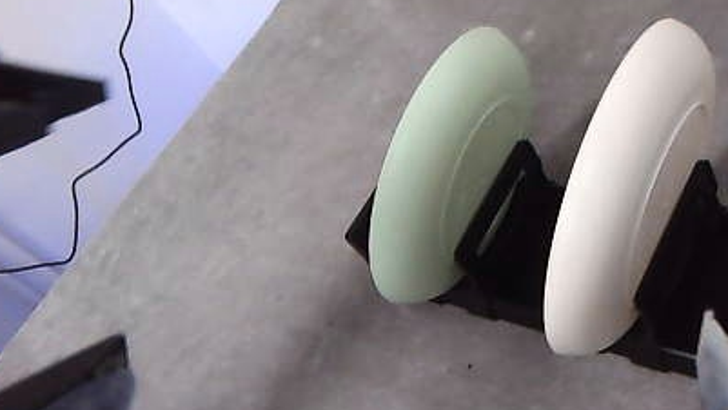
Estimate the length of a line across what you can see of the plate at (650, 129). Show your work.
Physical size ≈ 17.9 cm
Opposite edges: (557, 350), (693, 33)
Apparent size = sqrt((693 - 557)^2 + (350 - 33)^2) = 345 px
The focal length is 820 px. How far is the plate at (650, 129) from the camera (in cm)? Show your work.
Depth = focal length * physical size / apparent size = 820 * 17.9 / 345 = 42.5 cm
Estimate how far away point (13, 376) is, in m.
0.849
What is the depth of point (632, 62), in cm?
39.2
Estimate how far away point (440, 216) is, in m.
0.509
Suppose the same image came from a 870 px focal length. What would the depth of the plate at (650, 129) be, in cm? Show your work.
Depth = focal length * physical size / apparent size = 870 * 17.9 / 345 = 45.1 cm
